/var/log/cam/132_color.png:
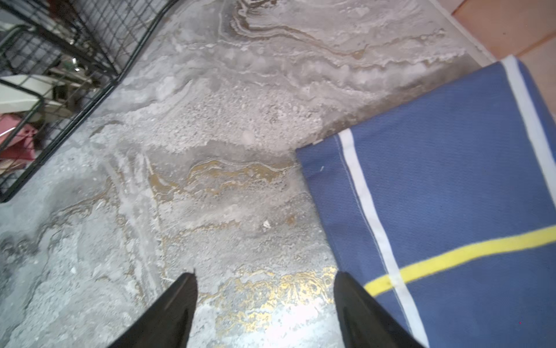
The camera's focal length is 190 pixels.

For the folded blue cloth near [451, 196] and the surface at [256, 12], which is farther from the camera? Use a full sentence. Checking the folded blue cloth near [451, 196] against the surface at [256, 12], the farther from the camera turns out to be the surface at [256, 12].
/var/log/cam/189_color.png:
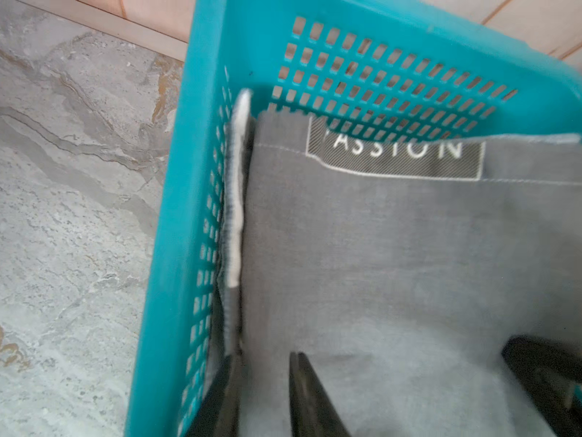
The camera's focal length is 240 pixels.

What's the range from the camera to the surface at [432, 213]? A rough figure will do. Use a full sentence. The surface at [432, 213] lies at roughly 143 millimeters from the camera.
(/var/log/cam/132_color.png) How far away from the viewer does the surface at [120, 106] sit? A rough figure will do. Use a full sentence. The range from the camera to the surface at [120, 106] is 197 millimeters.
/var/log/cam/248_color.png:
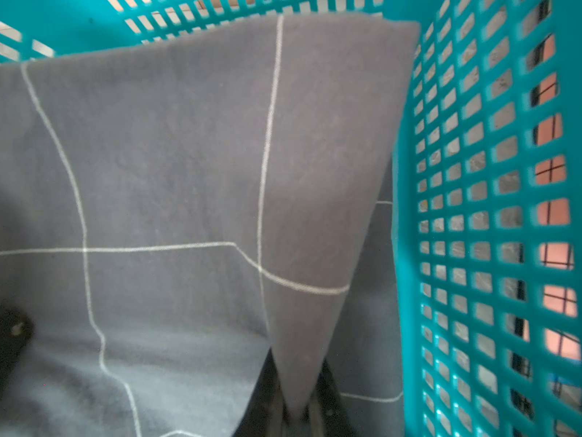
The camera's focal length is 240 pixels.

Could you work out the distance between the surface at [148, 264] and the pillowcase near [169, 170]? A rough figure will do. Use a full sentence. Taking depth into account, the surface at [148, 264] and the pillowcase near [169, 170] are 33 millimeters apart.
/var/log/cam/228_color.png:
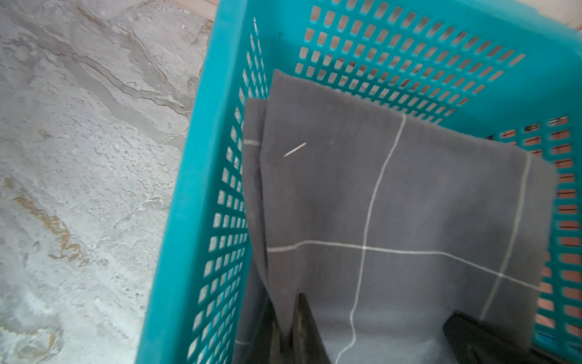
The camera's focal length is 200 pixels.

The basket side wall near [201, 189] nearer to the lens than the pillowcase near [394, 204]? Yes
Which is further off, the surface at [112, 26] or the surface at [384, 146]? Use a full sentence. Of the surface at [112, 26] and the surface at [384, 146], the one sitting further away is the surface at [112, 26].
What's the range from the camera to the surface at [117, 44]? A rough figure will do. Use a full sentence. The camera's distance to the surface at [117, 44] comes out to 186 millimeters.
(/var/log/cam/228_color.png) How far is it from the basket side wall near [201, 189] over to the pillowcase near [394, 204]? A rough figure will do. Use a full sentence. Taking depth into account, the basket side wall near [201, 189] and the pillowcase near [394, 204] are 90 millimeters apart.
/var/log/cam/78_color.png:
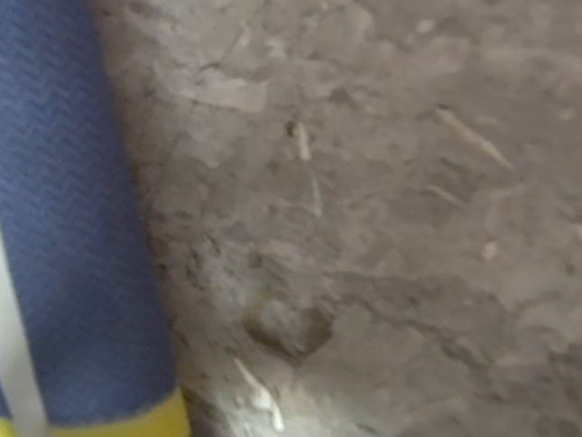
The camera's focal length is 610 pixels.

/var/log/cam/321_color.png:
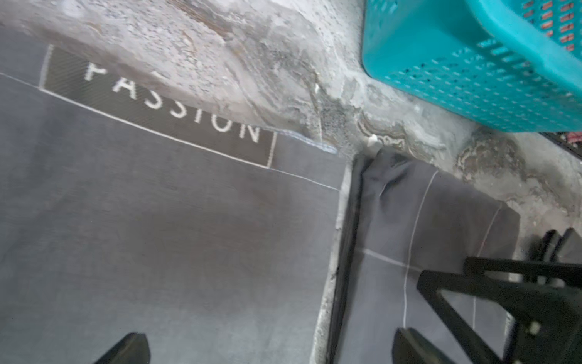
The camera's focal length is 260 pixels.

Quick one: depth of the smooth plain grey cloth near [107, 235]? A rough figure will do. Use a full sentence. The distance from the camera to the smooth plain grey cloth near [107, 235] is 124 millimeters.
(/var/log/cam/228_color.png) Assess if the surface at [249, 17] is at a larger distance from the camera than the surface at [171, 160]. No
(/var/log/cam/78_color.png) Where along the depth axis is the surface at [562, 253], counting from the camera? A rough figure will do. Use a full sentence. The z-distance from the camera to the surface at [562, 253] is 91 millimeters.
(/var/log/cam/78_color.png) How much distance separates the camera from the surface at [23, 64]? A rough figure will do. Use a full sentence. The range from the camera to the surface at [23, 64] is 83 millimeters.
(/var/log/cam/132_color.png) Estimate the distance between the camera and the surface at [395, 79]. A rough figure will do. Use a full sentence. The camera sees the surface at [395, 79] at a depth of 162 millimeters.
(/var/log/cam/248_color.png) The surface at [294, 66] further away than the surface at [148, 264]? No
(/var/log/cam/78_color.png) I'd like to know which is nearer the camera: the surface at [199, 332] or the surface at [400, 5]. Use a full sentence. In the depth comparison of the surface at [199, 332] and the surface at [400, 5], the closer one is the surface at [400, 5].
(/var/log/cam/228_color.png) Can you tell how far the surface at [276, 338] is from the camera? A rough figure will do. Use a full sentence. Looking through the camera, the surface at [276, 338] is about 66 millimeters away.
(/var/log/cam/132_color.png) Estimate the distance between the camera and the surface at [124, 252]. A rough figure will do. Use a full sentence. The range from the camera to the surface at [124, 252] is 188 millimeters.
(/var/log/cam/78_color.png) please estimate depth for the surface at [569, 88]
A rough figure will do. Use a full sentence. The distance from the camera to the surface at [569, 88] is 86 millimeters.
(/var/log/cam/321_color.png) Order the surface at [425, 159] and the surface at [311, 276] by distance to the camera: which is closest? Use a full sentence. Comparing the surface at [425, 159] with the surface at [311, 276], the nearer to the camera is the surface at [311, 276].
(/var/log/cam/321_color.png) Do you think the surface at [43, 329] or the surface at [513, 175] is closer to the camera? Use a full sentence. The surface at [43, 329] and the surface at [513, 175] differ in depth, and the closer of them is the surface at [43, 329].
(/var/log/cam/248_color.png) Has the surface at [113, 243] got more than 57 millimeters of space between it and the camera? Yes
